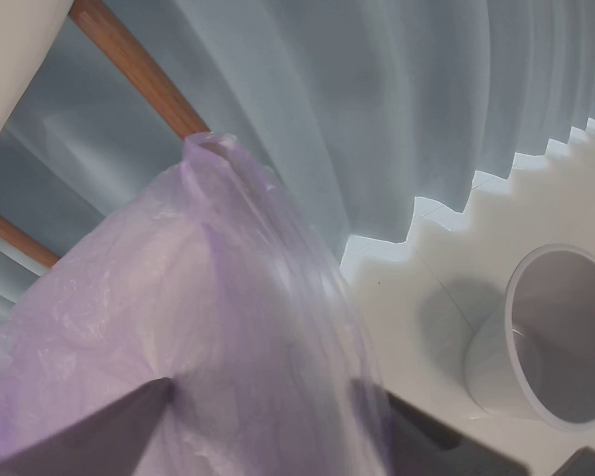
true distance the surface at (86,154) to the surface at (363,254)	0.59 m
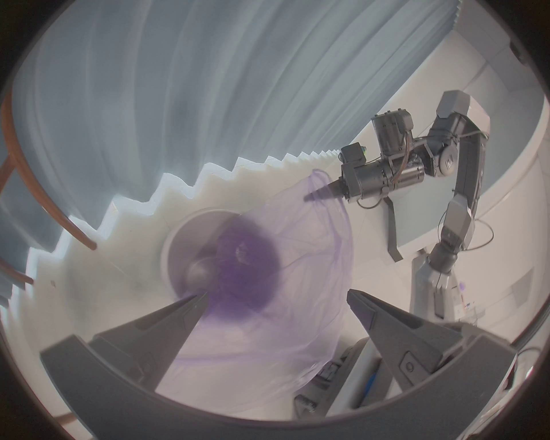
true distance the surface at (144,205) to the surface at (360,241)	1.19 m
